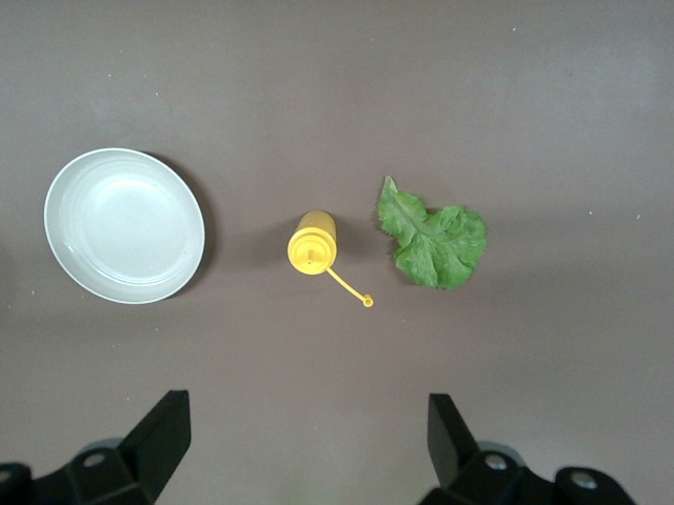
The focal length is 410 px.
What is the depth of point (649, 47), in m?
0.484
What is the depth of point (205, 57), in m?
0.481
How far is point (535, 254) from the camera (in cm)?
54.5
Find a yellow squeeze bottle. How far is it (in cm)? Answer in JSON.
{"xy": [312, 246], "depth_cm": 38.5}
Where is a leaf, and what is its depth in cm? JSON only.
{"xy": [443, 244], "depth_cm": 52.9}
